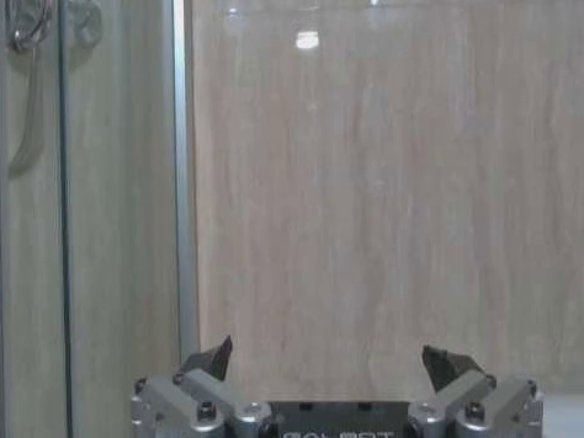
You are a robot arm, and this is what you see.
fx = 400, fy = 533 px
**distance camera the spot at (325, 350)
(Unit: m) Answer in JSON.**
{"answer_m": 0.846}

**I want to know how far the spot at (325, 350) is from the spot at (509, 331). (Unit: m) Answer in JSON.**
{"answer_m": 0.390}

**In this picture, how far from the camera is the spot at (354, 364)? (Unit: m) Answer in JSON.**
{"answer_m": 0.841}

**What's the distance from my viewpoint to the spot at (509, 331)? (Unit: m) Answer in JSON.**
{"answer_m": 0.818}

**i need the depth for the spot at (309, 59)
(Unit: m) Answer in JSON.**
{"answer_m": 0.860}

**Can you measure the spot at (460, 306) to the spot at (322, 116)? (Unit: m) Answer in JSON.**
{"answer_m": 0.422}

